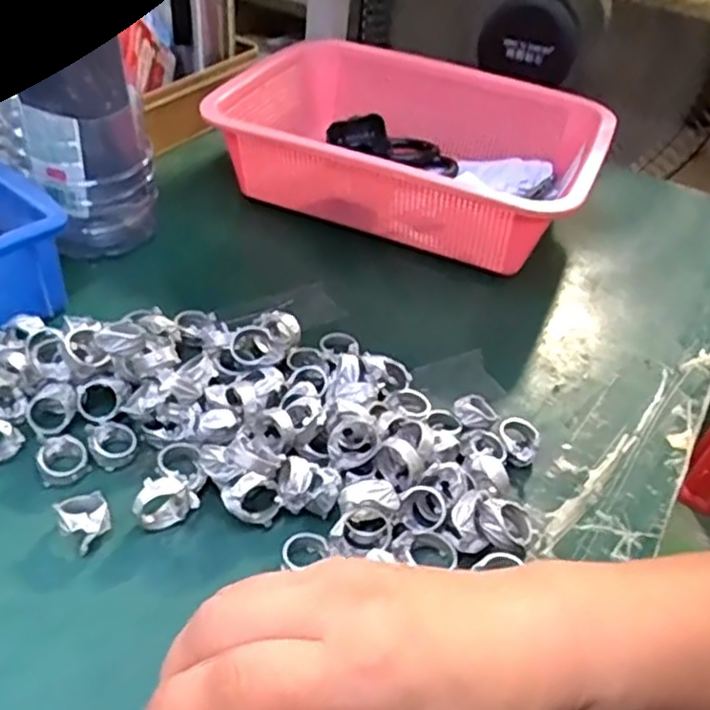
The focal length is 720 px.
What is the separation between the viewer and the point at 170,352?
399mm

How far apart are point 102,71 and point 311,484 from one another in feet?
1.084

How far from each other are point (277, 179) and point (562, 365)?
261mm

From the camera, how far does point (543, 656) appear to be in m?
0.221

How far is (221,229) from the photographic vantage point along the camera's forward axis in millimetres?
574

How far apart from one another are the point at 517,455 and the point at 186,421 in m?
0.187

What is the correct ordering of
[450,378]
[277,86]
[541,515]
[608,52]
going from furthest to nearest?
[608,52] > [277,86] > [450,378] > [541,515]

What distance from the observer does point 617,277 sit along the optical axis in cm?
57.1

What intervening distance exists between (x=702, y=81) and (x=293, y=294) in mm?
452

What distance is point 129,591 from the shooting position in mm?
339

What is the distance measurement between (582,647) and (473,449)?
0.179 meters

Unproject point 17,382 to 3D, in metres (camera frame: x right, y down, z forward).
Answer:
(-0.193, 0.016, 0.413)

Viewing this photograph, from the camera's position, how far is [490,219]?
0.506 m

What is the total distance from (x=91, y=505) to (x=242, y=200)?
1.034 ft

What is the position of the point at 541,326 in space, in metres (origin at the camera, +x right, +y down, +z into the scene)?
(0.133, -0.020, 0.515)

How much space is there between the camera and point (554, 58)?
26.82 inches

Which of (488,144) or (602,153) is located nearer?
(602,153)

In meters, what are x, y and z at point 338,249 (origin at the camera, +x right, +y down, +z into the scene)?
(-0.013, -0.083, 0.564)

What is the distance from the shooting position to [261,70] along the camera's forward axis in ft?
1.981

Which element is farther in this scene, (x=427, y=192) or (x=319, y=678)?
(x=427, y=192)

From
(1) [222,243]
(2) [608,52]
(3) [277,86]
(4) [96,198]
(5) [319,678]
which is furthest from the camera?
(2) [608,52]

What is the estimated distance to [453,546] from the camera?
1.170ft

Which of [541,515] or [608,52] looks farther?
[608,52]
